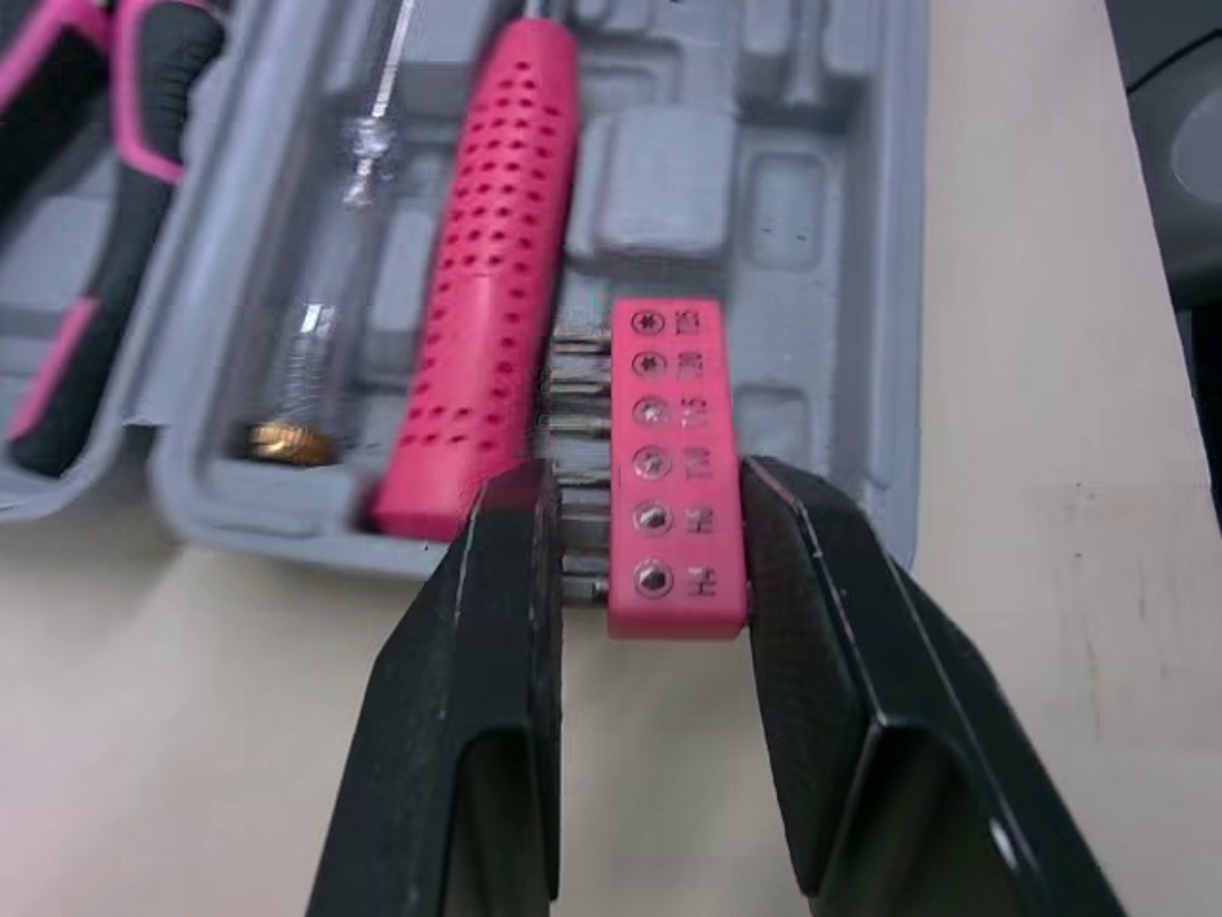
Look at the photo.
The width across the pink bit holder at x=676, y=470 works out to 1.6 centimeters.
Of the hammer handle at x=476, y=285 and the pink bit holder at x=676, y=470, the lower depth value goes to the pink bit holder.
